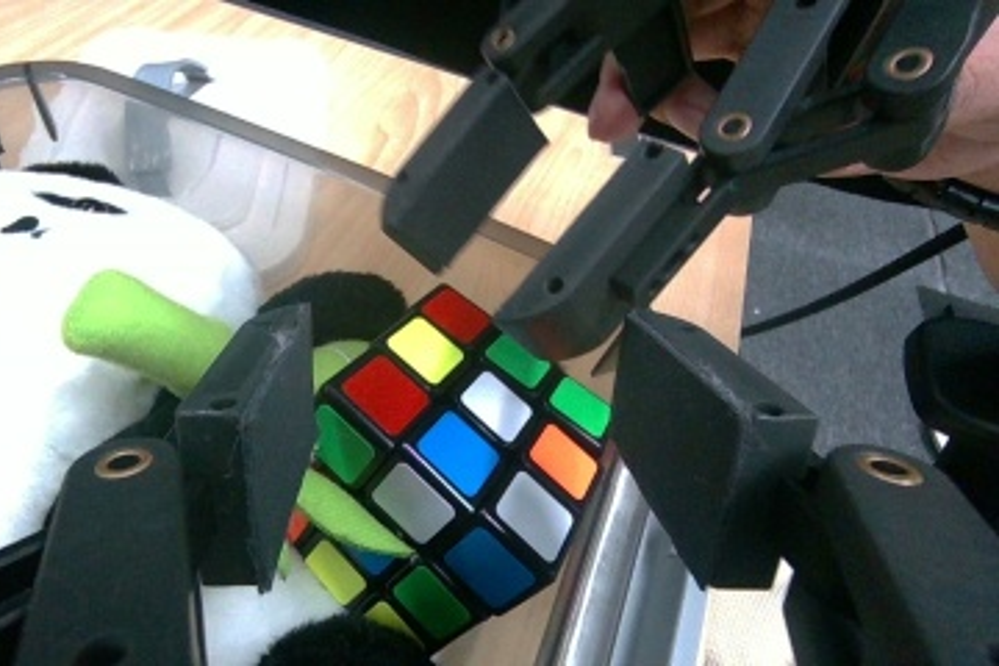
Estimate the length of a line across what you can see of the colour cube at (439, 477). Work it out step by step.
True size ≈ 6.4 cm
Opposite edges: (323, 390), (559, 567)
Apparent size = √((559 - 323)² + (567 - 390)²) = 295 px
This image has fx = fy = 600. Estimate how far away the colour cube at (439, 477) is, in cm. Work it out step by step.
Distance = focal length · true size / apparent size = 600 · 6.4 / 295 = 13.0 cm
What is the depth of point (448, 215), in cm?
13.1
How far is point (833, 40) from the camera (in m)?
0.098
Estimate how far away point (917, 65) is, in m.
0.083
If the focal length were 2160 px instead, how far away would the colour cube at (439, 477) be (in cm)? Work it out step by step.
Distance = focal length · true size / apparent size = 2160 · 6.4 / 295 = 46.9 cm
